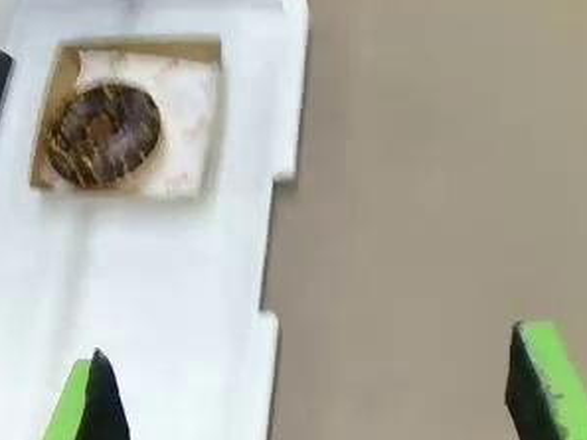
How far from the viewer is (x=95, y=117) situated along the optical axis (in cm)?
53.2

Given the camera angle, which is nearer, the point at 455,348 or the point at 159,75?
the point at 455,348

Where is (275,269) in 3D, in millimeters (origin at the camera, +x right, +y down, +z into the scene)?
(-13, 36, 513)

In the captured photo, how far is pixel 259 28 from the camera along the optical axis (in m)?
0.563

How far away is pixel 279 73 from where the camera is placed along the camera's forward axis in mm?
545

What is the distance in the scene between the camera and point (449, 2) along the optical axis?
563mm

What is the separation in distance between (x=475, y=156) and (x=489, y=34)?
10.8 cm

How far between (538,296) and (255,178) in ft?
0.729

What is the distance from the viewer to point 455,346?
481 millimetres

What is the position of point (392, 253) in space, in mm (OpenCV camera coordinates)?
(70, 24, 507)

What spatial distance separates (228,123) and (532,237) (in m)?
0.244

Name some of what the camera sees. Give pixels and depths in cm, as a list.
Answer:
- chocolate donut (101,133): 52.8 cm

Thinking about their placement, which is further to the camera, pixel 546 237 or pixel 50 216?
pixel 50 216

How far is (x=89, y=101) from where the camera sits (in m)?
0.537

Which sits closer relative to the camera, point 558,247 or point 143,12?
point 558,247

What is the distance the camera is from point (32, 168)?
0.523 metres

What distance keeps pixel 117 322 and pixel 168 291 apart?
1.77 inches

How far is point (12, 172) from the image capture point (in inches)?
22.05
